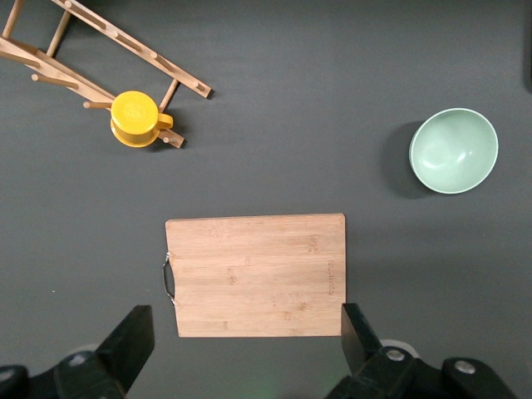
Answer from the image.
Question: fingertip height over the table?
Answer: About 43.3 centimetres

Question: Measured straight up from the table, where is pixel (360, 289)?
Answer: About 0.0 centimetres

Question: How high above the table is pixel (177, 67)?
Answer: About 2.8 centimetres

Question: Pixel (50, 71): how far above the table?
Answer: About 7.7 centimetres

